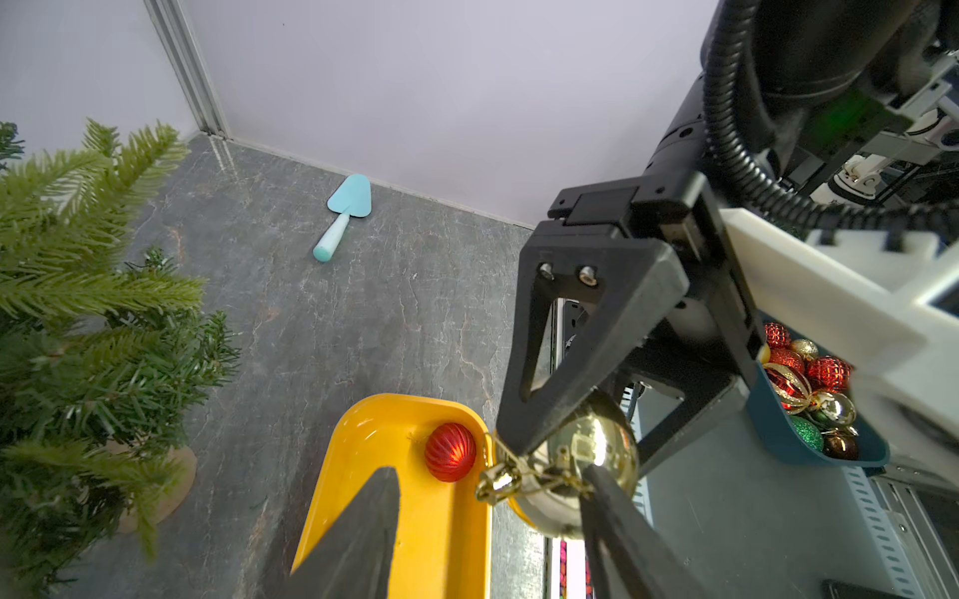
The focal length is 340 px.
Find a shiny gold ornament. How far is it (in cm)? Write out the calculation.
Position in the image: (537, 481)
Edge pixels: (510, 505), (633, 438)
Size in pixels = √((633 - 510)² + (505 - 438)²) = 140 px
Real size ≈ 5.0 cm
Depth = focal length · real size / size in pixels = 340 · 5.0 / 140 = 12.1 cm
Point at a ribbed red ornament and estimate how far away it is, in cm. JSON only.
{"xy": [827, 371], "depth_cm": 52.9}
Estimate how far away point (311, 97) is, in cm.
60.7
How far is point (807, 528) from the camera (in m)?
0.454
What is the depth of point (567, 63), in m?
0.520
